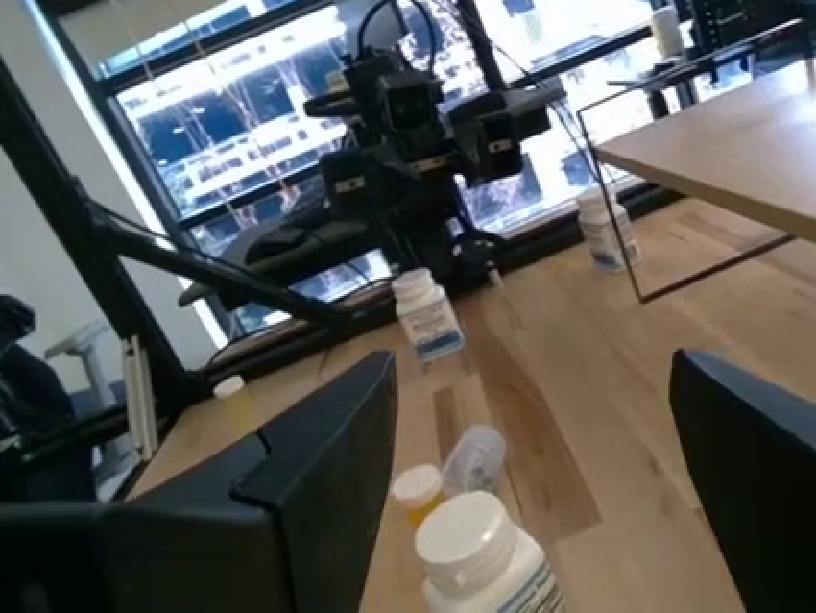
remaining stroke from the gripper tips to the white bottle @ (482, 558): 8.8 centimetres
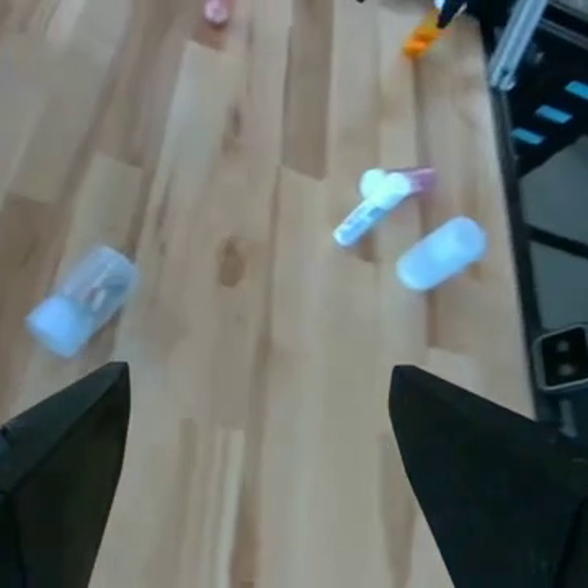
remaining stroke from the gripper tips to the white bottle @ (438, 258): 26.7 centimetres
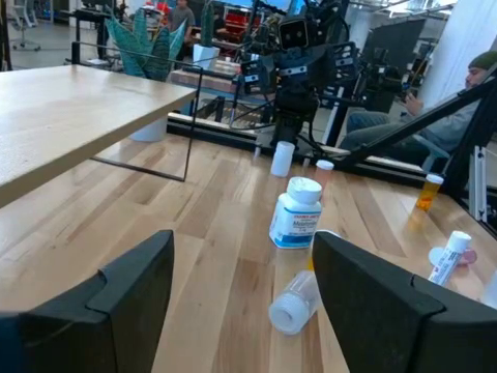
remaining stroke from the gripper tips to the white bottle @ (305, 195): 9.9 centimetres
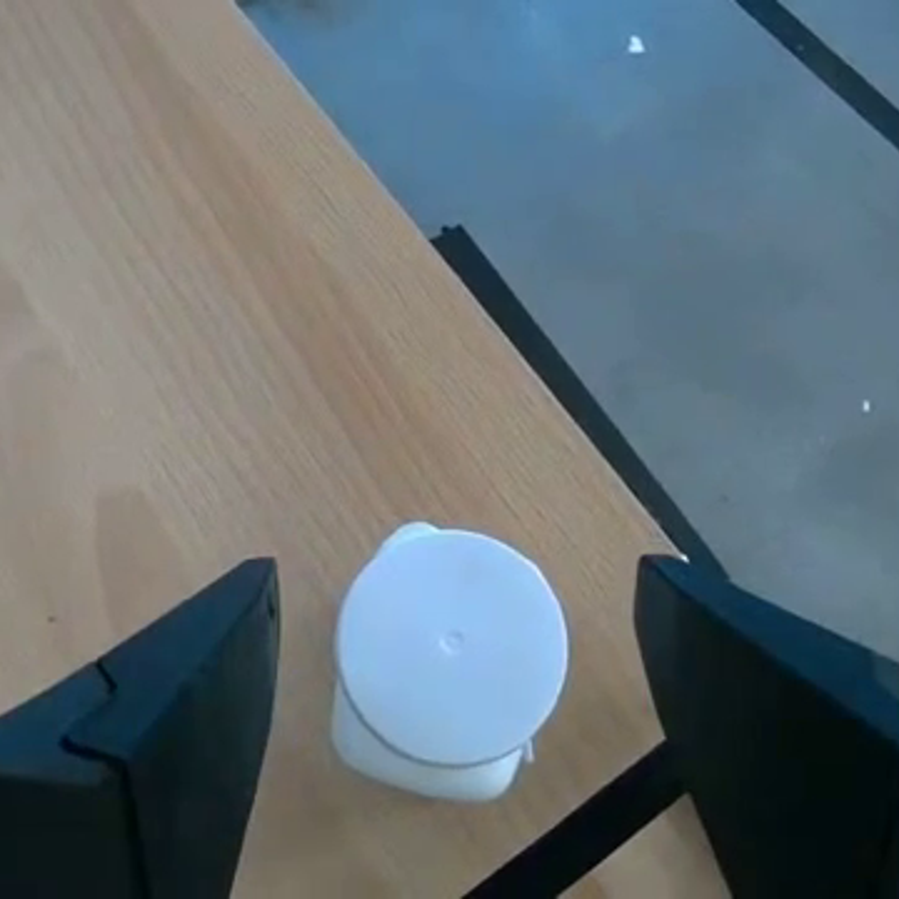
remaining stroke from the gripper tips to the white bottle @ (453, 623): 2.0 centimetres
